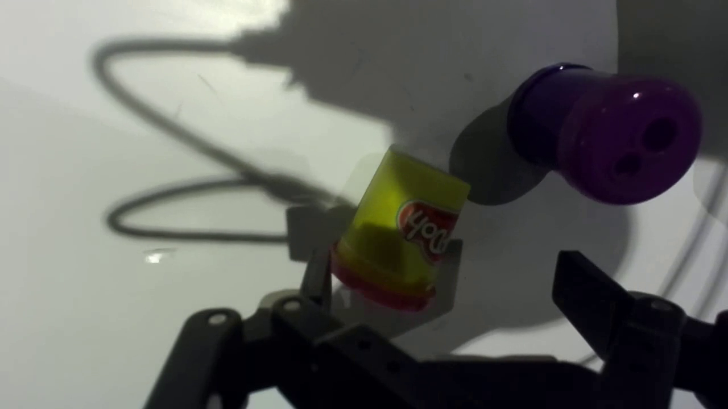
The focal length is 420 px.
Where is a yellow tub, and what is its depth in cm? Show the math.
Position in the image: (398, 230)
Edges: (369, 300), (433, 166)
Size in the image = sqrt((433 - 369)^2 + (300 - 166)^2) = 148 px
Physical size ≈ 5.8 cm
Depth = focal length * physical size / size in the image = 420 * 5.8 / 148 = 16.5 cm
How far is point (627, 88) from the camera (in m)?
0.131
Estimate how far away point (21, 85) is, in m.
0.169
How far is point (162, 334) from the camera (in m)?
0.222
